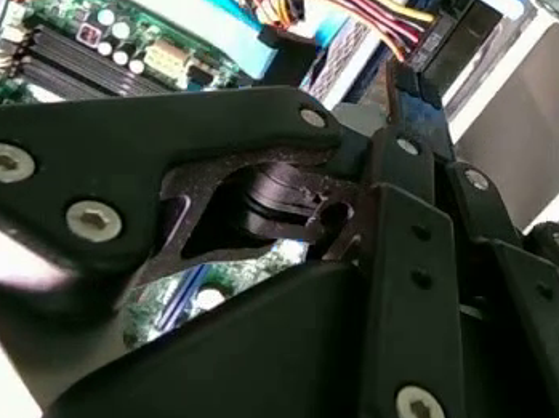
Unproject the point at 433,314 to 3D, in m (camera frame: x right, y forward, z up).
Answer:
(0.019, 0.079, -0.013)

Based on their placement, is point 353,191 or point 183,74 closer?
point 353,191

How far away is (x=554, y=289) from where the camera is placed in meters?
0.09

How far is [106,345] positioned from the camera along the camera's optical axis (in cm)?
7.6

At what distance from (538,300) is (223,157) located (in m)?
0.05

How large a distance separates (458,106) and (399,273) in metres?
0.13

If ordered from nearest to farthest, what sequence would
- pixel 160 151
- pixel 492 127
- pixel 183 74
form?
pixel 160 151 → pixel 492 127 → pixel 183 74

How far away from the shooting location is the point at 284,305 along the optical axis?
8.1cm

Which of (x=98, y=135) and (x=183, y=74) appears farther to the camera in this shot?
(x=183, y=74)

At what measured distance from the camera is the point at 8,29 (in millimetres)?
333

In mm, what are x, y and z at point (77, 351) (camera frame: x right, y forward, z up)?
(-22, 74, -15)

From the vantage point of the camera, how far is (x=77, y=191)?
7.6 centimetres

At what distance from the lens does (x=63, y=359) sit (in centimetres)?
7.3

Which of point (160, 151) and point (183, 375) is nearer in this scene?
point (183, 375)

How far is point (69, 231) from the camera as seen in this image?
0.07m

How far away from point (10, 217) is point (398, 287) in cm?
4.5

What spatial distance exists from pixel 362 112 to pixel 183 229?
0.05 metres

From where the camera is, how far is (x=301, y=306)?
0.08m

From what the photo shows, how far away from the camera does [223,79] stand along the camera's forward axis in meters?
0.35

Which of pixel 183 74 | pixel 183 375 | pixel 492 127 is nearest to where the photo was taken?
pixel 183 375

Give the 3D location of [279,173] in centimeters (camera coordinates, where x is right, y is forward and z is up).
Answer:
(0.0, 11.0, 0.6)
